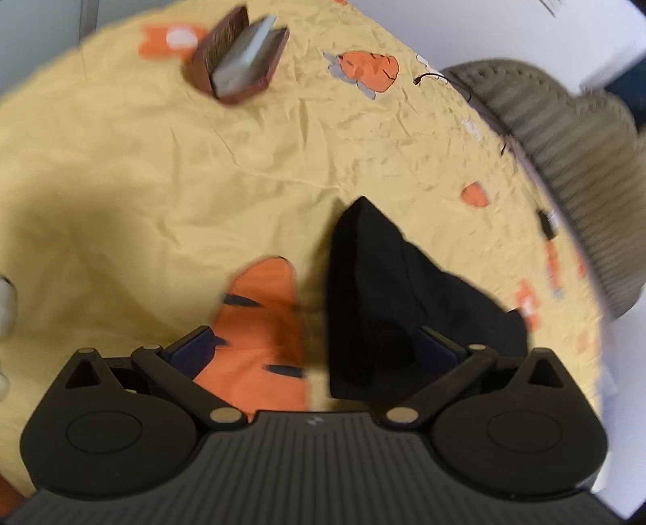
Camera distance of point 226,187 in inches?
about 7.9 inches
Tell me the distance between the camera and point 280,12. Use inches.
about 13.9 inches
Report the depth value at point 259,504. Use inches.
about 1.5 inches
Which one is more in the foreground, point 154,311 or point 556,264?
point 154,311
